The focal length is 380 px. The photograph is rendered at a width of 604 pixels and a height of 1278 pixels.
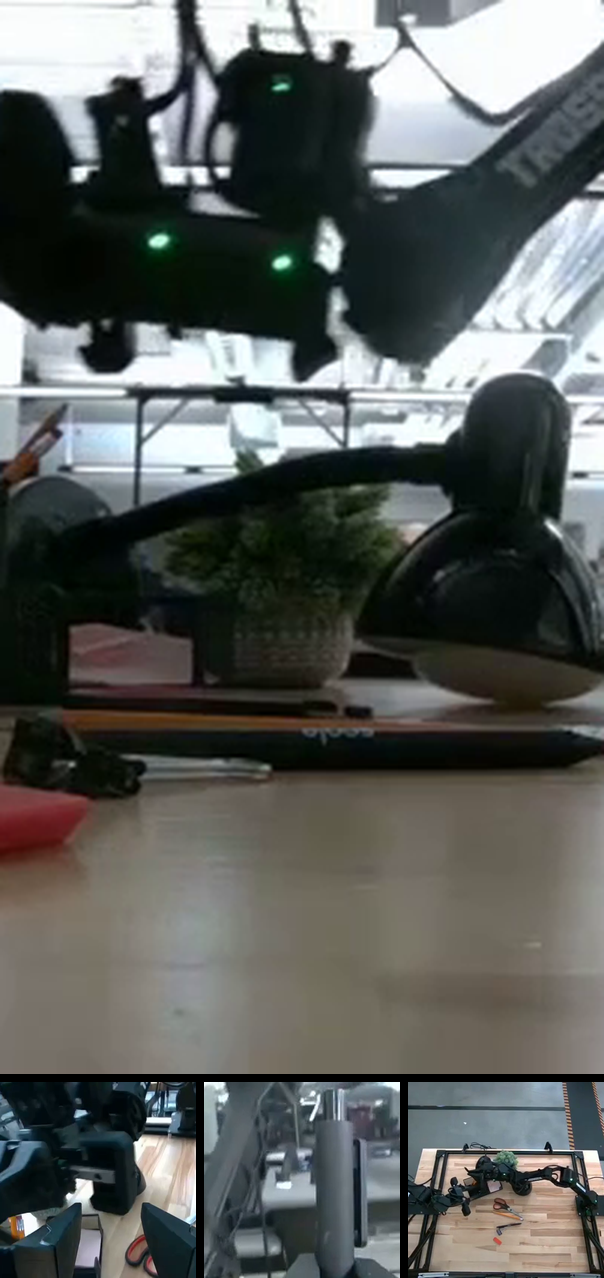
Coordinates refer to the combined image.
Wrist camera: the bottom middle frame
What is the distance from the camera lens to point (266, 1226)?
0.656 m

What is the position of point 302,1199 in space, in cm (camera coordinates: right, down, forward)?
(0.0, 3.5, 65.7)

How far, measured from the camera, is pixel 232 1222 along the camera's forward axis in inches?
14.31

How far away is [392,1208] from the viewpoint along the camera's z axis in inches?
25.22

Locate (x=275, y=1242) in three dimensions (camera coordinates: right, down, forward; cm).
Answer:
(-4.7, 11.0, 66.3)

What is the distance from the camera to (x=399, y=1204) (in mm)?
640

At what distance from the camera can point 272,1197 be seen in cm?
67.0

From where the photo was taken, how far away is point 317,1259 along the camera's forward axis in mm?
97

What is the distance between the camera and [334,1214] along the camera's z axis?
0.316 ft

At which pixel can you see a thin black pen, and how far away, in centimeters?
(332, 1168), 9.8 centimeters

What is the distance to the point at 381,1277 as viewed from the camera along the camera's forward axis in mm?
86
